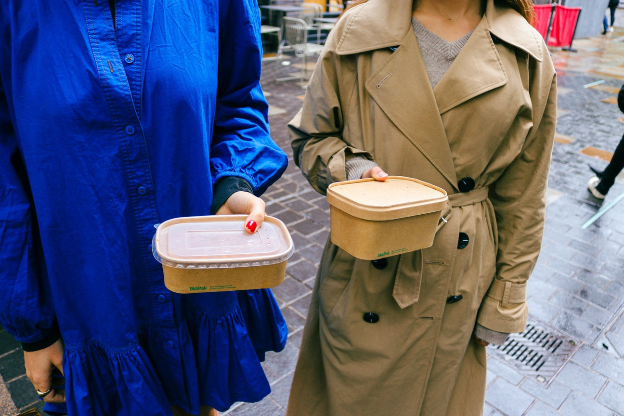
The span of the trench coat sleeve at (522,208) along its longest direction is 55 centimetres.
Of the trench coat sleeve at (522,208) and the kraft paper food container at (221,253), the more distant from the viewpoint is the trench coat sleeve.
The trench coat lapel at (413,103) lies at roughly 119 centimetres from the camera.
